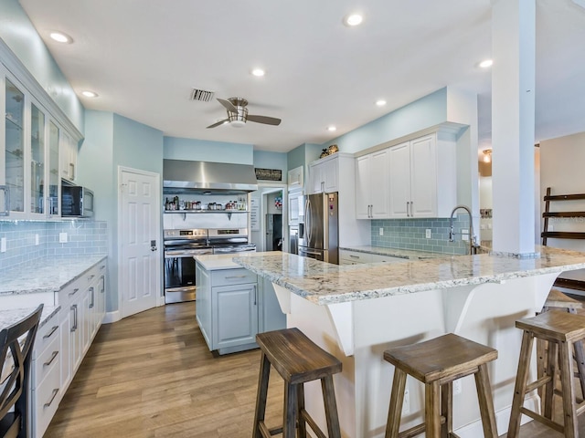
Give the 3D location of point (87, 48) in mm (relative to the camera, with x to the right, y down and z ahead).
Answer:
(-1685, -1400, 2477)

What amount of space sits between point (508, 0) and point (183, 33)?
2208 millimetres

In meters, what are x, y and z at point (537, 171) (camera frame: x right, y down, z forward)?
(4.75, -0.93, 5.86)

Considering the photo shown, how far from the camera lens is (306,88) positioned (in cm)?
326

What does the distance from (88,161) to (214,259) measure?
2169mm

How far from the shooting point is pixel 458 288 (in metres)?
1.48

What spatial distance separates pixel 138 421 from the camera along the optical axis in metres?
1.95

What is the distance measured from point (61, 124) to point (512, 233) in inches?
157

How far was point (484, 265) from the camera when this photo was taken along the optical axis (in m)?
1.59

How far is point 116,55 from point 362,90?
2.38 meters

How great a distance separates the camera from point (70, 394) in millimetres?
2240

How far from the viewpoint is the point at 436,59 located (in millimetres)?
2660

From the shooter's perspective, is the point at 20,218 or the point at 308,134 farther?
the point at 308,134

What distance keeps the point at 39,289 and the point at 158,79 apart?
219 centimetres

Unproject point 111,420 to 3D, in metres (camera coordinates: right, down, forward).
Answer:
(-1.18, 1.31, 1.96)

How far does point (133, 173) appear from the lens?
4246 millimetres

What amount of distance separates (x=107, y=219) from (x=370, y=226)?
12.6 ft

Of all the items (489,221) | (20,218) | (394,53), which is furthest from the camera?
(489,221)

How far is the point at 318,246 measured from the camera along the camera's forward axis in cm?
496

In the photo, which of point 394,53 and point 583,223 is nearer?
point 394,53

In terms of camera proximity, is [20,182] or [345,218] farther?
[345,218]

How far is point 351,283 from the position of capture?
1.18 meters

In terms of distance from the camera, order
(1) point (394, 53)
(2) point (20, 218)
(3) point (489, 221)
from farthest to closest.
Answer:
(3) point (489, 221), (1) point (394, 53), (2) point (20, 218)
